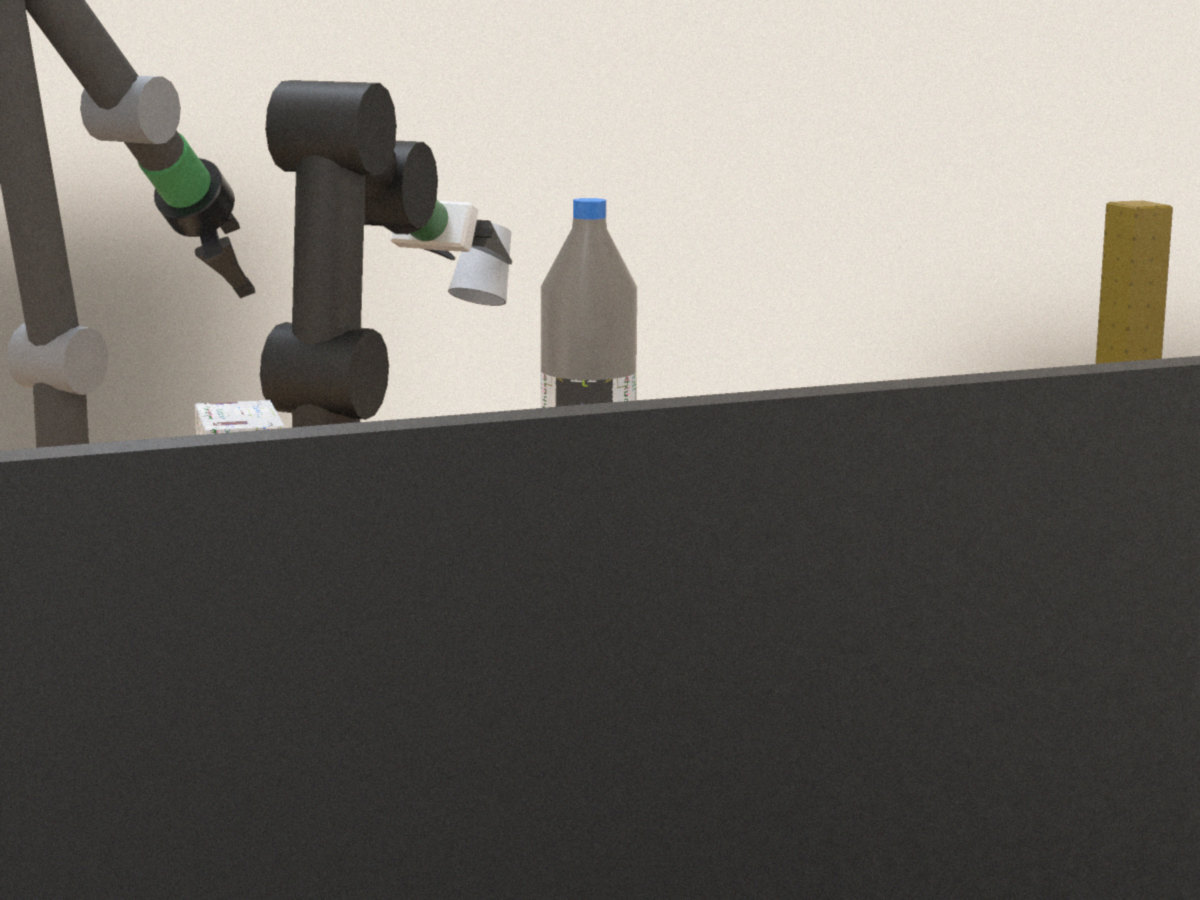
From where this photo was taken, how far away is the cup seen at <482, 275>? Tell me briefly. The cup seen at <482, 275> sits about 8.0 feet away.
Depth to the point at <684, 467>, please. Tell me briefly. Maybe 3.1 feet.
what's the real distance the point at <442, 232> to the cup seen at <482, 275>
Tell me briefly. I'd say 0.4 feet.
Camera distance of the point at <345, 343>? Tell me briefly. I'd estimate 6.7 feet.
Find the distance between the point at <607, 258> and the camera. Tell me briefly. 6.0 feet, roughly.
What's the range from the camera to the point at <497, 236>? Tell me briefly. Around 7.8 feet.
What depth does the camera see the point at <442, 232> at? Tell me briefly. Depth: 7.6 feet.
